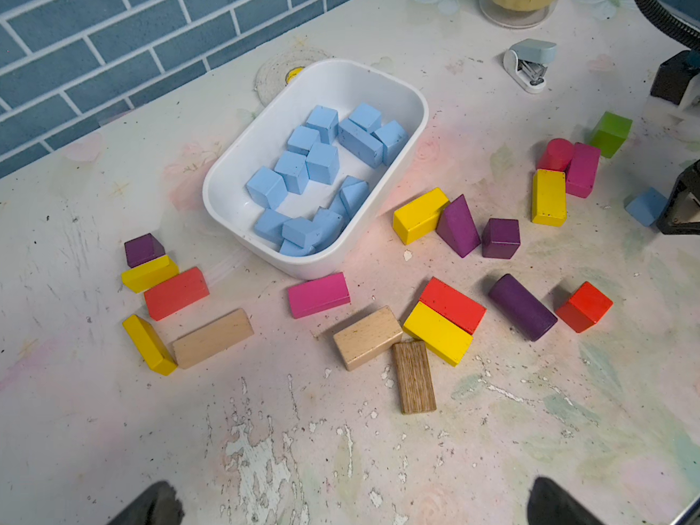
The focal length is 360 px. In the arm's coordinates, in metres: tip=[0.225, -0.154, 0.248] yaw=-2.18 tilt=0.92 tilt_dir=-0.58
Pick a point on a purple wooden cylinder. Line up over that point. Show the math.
Purple wooden cylinder: at (517, 303)
Spot straight below the gripper: (362, 471)
Offset right in the picture: about 0.147 m
Offset up in the picture: about 0.129 m
Picture right, in the arm's axes = (cos(yaw), sin(yaw)) = (cos(-2.18), sin(-2.18)) = (-0.572, -0.820)
Picture up, in the arm's axes = (-sin(yaw), cos(yaw)) = (0.820, -0.572)
Move = offset right * picture right + offset up * picture up = 0.147 * (-0.572, -0.820) + 0.129 * (0.820, -0.572) = (0.022, -0.194) m
New position = tip + move = (0.225, -0.154) + (0.022, -0.194) = (0.247, -0.348) m
Distance to move = sqrt(0.022^2 + (-0.194)^2) = 0.195 m
Lined up before moving (within 0.02 m)? 0.195 >= 0.02, so no
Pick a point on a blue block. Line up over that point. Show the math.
Blue block: at (267, 189)
Spot straight below the gripper: (362, 471)
Offset right in the picture: about -0.098 m
Offset up in the picture: about 0.261 m
Picture right, in the arm's axes = (cos(yaw), sin(yaw)) = (cos(-2.18), sin(-2.18)) = (-0.572, -0.820)
Picture up, in the arm's axes = (-sin(yaw), cos(yaw)) = (0.820, -0.572)
Move = offset right * picture right + offset up * picture up = -0.098 * (-0.572, -0.820) + 0.261 * (0.820, -0.572) = (0.270, -0.069) m
New position = tip + move = (0.225, -0.154) + (0.270, -0.069) = (0.495, -0.223) m
Distance to move = sqrt(0.270^2 + (-0.069)^2) = 0.279 m
Lined up before moving (within 0.02 m)? 0.279 >= 0.02, so no
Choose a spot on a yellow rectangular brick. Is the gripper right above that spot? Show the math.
Yellow rectangular brick: at (417, 218)
Spot straight below the gripper: (362, 471)
Offset right in the picture: about 0.063 m
Offset up in the picture: about 0.219 m
Picture right, in the arm's axes = (cos(yaw), sin(yaw)) = (cos(-2.18), sin(-2.18)) = (-0.572, -0.820)
Picture up, in the arm's axes = (-sin(yaw), cos(yaw)) = (0.820, -0.572)
Move = offset right * picture right + offset up * picture up = 0.063 * (-0.572, -0.820) + 0.219 * (0.820, -0.572) = (0.144, -0.177) m
New position = tip + move = (0.225, -0.154) + (0.144, -0.177) = (0.369, -0.331) m
Distance to move = sqrt(0.144^2 + (-0.177)^2) = 0.228 m
Lined up (within 0.02 m)? 0.228 >= 0.02, so no
